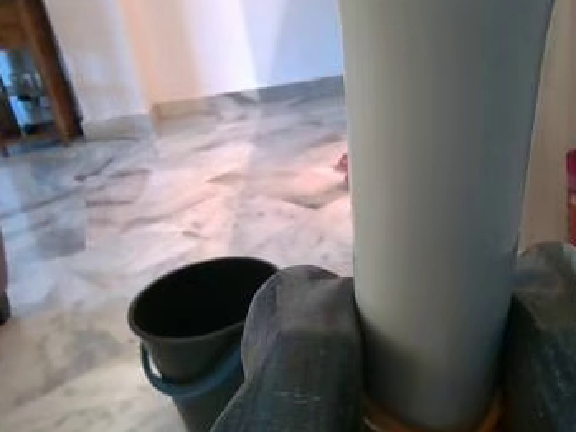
Prompt: What's the camera's distance to point (345, 328)? Tell me briefly.
Response: The camera is 7.8 cm from point (345, 328).

Prompt: How far into the scene is point (350, 289), counting from the camera? Tell me briefly.
Response: Estimated at 8.6 cm.

Prompt: How distant is point (489, 149) from point (512, 9)? Tell me briefly.
Response: 1.4 cm

Prompt: How far is point (350, 289) located from point (372, 155)? Tell me briefly.
Response: That's roughly 2.1 cm.

Prompt: Roughly how far is point (443, 4) from point (411, 18) in the actual scene? Tell me briefly.
Response: Roughly 0.3 cm.

Prompt: If I'm looking through this camera, how far away is point (411, 18)? Tell me briefly.
Response: Roughly 6.3 cm from the viewpoint.

Prompt: Looking at this photo, what's the depth of point (512, 9)? Tell me briefly.
Response: Close to 6.2 cm.

